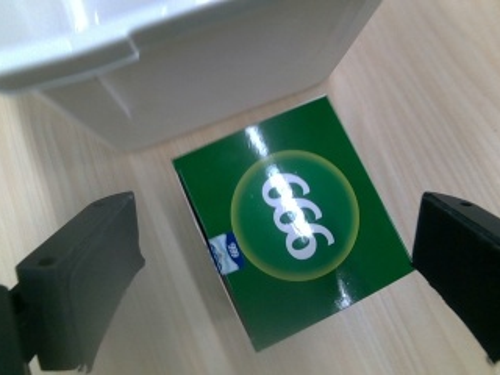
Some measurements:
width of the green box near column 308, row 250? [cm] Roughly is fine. 7 cm
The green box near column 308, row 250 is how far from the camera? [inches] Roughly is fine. 5 in
